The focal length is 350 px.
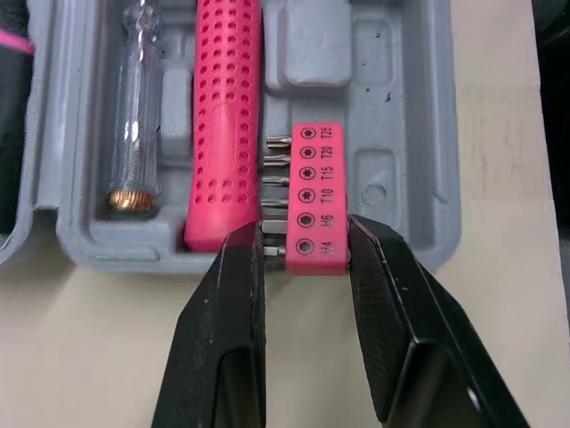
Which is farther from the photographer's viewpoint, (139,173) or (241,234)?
(139,173)

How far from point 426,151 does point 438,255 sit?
0.110 ft

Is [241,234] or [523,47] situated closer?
[241,234]

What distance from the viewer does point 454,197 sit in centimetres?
10.5

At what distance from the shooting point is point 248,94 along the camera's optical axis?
0.368 ft

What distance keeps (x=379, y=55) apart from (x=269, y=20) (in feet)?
0.13

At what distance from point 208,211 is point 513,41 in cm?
12.9

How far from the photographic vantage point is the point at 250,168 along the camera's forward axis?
0.11 meters

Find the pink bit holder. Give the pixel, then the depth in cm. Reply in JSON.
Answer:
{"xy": [309, 191], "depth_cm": 10.1}

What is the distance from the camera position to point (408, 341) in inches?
2.22

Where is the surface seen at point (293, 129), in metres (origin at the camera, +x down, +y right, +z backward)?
(-0.027, 0.003, -0.113)

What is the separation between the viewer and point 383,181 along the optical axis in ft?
0.38

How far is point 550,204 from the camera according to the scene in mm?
120

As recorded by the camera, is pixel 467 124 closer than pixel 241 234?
No

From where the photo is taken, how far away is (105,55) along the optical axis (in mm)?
110

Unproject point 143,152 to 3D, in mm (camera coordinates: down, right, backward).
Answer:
(-20, -46, -115)

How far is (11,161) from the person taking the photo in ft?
0.35

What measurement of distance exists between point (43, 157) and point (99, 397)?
8.0 cm
